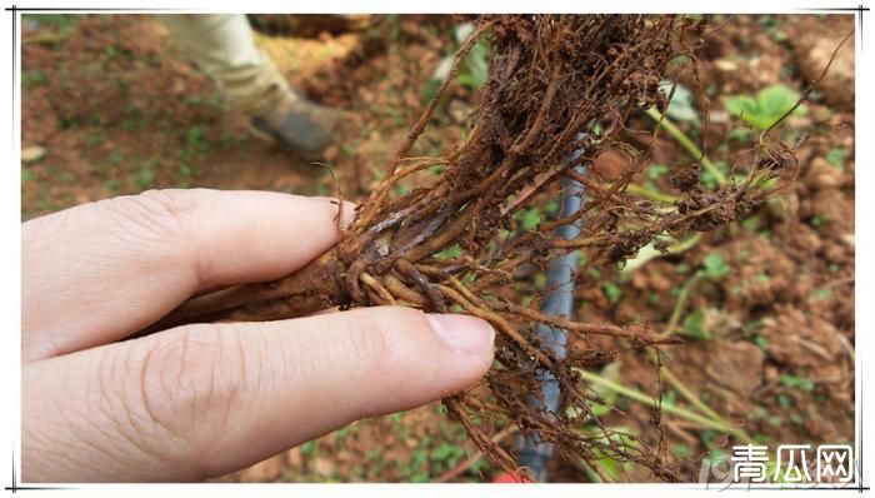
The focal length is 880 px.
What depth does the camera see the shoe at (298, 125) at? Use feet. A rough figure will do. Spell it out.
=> Four feet.
